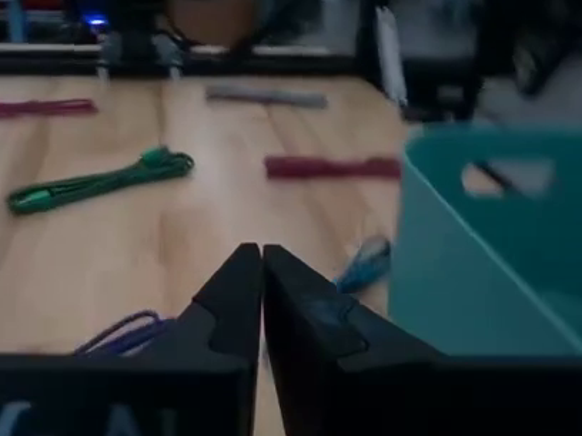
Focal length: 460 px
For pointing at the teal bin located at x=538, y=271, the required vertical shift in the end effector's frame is down.
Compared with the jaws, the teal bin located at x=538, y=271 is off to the right.
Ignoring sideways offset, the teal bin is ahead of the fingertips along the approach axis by 171 millimetres.
